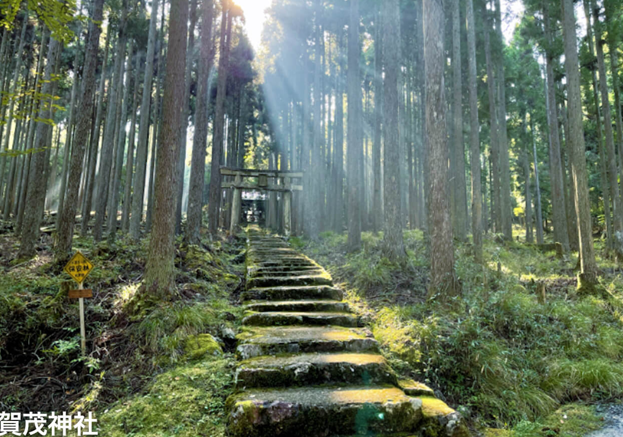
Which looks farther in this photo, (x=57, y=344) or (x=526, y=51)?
(x=526, y=51)

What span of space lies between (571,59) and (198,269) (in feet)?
31.6

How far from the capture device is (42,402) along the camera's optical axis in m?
3.45

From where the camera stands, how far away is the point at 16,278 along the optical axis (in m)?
6.09

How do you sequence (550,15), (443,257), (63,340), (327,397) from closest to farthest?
(327,397) < (63,340) < (443,257) < (550,15)

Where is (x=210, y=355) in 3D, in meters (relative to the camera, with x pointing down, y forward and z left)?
(1.66, 4.16, 1.22)

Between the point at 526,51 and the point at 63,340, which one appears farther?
the point at 526,51

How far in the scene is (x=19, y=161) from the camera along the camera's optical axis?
18480 mm

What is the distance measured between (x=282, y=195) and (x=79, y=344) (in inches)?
656

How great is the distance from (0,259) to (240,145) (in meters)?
17.6

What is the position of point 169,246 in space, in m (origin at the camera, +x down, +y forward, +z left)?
(0.45, 5.53, 2.29)

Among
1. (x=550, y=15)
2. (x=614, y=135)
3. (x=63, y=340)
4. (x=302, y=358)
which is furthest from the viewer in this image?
(x=614, y=135)

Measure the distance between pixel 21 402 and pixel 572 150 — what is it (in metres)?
10.4

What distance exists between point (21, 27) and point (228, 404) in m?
20.1

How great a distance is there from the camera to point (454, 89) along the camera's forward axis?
10.5 metres

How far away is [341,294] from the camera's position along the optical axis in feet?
19.8

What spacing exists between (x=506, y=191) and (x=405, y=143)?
10.7m

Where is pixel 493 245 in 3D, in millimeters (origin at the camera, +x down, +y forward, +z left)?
(1025, 13003, -6852)

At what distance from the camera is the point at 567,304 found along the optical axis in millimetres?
6626

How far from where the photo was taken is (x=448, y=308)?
17.3 feet

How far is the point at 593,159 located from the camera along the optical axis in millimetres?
21193

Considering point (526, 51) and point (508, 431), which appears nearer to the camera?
point (508, 431)

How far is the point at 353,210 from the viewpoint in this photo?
11.6 m
